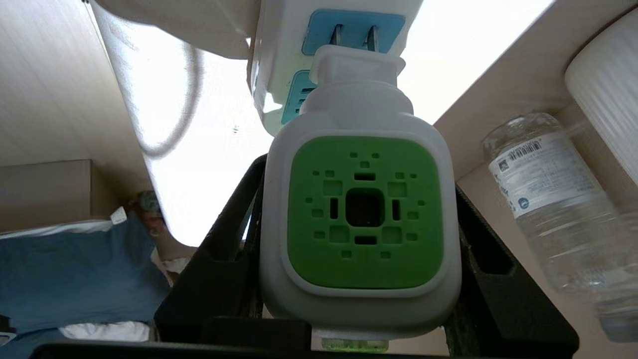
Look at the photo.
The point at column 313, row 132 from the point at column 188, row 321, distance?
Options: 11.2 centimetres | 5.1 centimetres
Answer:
5.1 centimetres
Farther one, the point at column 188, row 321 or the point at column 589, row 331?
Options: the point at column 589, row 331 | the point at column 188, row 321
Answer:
the point at column 589, row 331
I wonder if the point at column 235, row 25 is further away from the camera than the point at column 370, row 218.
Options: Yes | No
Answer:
Yes
